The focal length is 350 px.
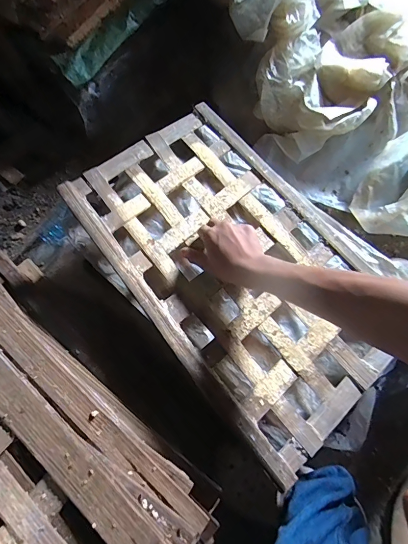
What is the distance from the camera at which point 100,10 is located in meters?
0.73

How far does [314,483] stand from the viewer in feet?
1.80

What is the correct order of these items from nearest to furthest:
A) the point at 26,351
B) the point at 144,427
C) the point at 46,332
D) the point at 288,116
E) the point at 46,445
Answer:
the point at 46,445 < the point at 26,351 < the point at 144,427 < the point at 46,332 < the point at 288,116

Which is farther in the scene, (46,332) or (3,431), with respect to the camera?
(46,332)

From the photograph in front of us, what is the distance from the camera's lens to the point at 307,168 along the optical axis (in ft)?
2.69

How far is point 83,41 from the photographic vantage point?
0.72 meters

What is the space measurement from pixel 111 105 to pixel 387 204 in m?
0.66

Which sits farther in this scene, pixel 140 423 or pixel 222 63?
pixel 222 63

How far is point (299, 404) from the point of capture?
0.54 meters

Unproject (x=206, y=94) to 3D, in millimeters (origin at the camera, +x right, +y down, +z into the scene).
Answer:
(5, -444, 861)

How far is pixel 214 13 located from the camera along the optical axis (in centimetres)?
75.5

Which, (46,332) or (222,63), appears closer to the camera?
(46,332)

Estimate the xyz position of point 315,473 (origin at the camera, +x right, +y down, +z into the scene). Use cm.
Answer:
(18.1, 32.6, 58.2)

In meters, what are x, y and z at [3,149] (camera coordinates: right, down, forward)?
(-0.463, -0.284, 0.795)

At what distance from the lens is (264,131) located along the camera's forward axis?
799 mm

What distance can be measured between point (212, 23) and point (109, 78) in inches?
10.38

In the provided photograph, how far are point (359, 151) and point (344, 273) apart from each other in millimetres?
552

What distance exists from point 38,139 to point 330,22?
713 mm

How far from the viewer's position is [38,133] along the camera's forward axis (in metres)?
0.80

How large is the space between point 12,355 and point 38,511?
15.5cm

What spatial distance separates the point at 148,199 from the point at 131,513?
43.2 centimetres

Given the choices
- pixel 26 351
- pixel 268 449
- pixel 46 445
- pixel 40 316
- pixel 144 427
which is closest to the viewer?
pixel 46 445

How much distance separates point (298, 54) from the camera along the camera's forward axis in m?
0.73
